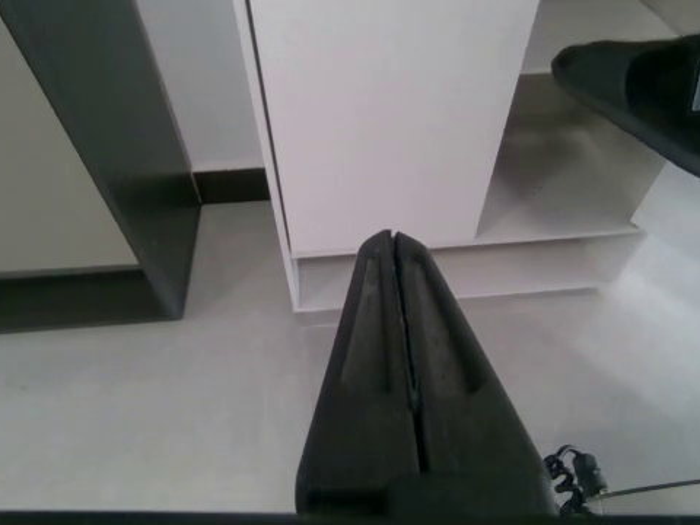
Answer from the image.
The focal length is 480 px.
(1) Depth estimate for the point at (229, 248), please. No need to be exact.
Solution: About 75 cm.
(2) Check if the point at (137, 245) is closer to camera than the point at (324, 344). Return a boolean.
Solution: True
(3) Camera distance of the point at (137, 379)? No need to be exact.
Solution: About 62 cm.
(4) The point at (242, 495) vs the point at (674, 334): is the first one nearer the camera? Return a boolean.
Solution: True
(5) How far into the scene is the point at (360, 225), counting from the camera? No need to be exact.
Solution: About 55 cm.
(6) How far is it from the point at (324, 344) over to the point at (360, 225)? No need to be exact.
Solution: About 19 cm.
